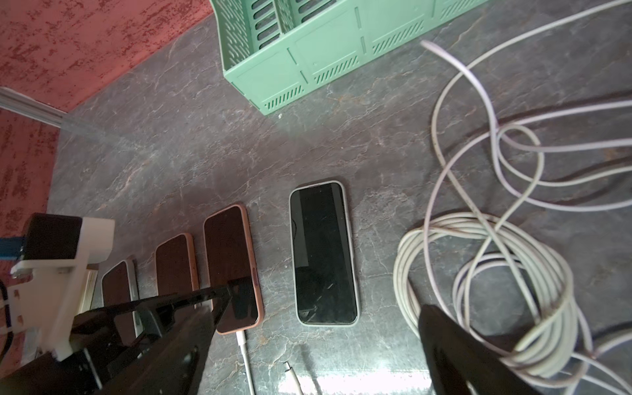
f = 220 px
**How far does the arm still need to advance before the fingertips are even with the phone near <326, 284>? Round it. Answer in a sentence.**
Counting only the direction the gripper points, the phone near <326, 284> is ahead of the jaw tips by 12 centimetres.

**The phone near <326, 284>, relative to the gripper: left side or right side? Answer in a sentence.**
To line up with the phone near <326, 284>, the gripper must shift right.

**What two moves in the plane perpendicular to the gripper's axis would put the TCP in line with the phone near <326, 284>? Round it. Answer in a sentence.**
The sideways and vertical offset from the gripper's axis to the phone near <326, 284> is 1 centimetre to the right and 11 centimetres down.

